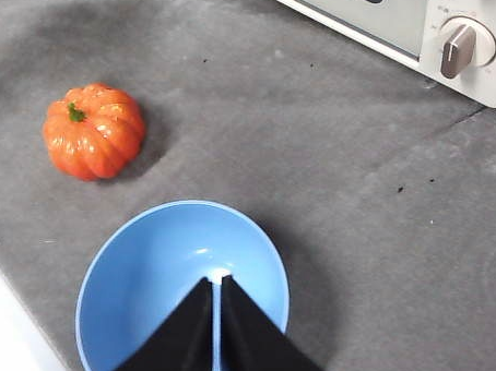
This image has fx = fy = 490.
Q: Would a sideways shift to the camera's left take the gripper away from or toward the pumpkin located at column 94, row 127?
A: Toward
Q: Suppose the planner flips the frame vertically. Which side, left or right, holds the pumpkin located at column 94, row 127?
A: Left
